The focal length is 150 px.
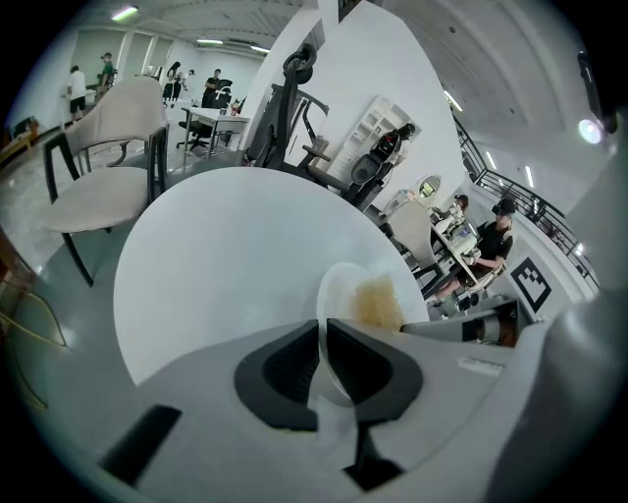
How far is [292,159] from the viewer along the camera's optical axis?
1.585 m

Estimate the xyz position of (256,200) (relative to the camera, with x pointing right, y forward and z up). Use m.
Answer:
(-0.101, 0.225, 0.080)

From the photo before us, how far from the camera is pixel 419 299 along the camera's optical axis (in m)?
0.285

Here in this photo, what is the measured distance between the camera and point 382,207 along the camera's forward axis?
114.85 inches

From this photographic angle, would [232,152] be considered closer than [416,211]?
No

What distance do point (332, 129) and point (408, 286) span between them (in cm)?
277.9

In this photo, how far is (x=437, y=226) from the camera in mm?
1179

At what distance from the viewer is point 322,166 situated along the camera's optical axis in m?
2.502

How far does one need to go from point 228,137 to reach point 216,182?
270.1 centimetres

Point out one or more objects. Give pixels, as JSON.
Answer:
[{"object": "plate", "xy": [343, 295]}]

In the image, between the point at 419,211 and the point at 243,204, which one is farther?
the point at 419,211

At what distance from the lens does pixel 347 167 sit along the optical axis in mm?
2132

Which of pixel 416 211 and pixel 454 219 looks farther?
pixel 454 219

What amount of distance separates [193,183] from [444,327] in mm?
357

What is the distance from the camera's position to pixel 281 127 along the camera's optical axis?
528mm

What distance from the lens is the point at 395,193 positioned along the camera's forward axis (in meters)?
2.680

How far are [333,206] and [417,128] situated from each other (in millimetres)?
2989

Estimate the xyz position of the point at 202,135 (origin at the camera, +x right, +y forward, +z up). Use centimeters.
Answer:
(-159.9, 142.2, 158.1)
